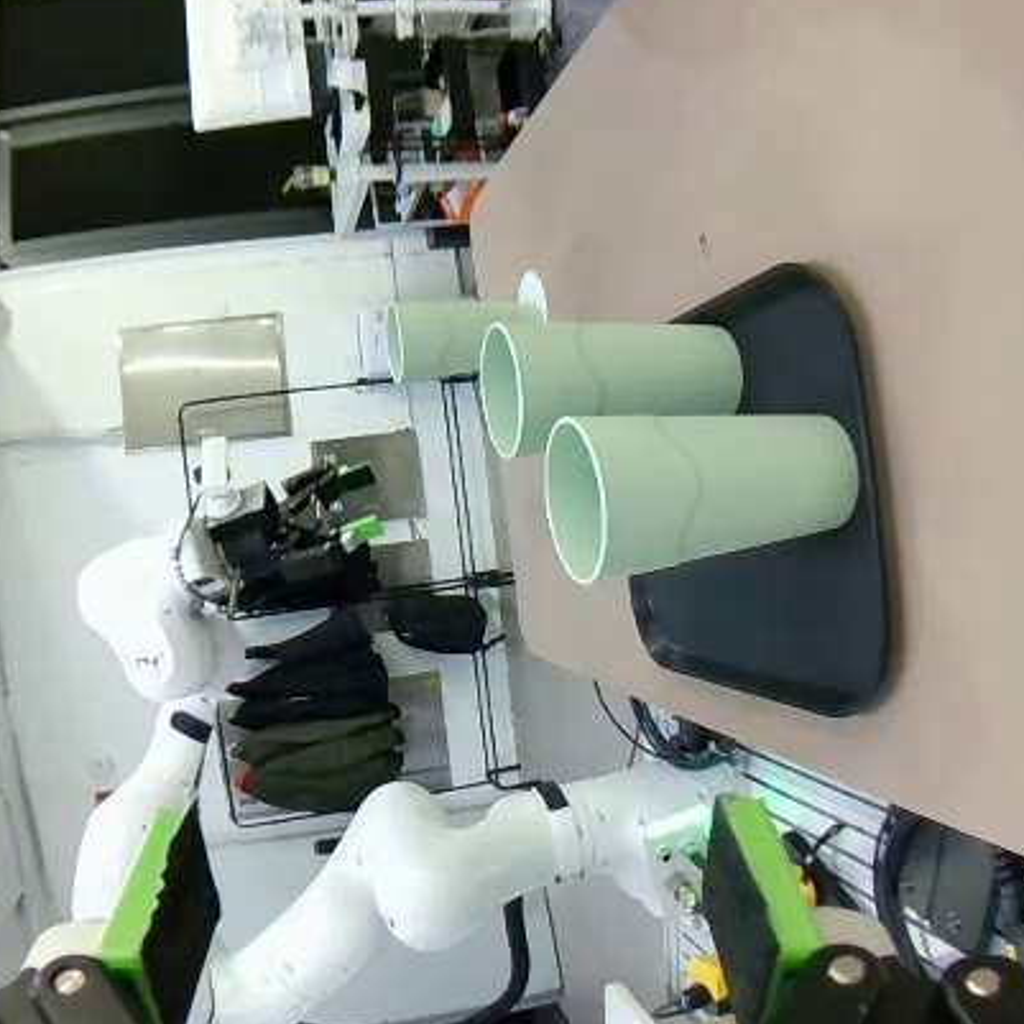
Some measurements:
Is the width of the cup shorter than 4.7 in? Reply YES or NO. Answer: YES
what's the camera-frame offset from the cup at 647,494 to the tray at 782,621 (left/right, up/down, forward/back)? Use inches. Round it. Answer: 5 in to the right, 3 in down, 6 in forward
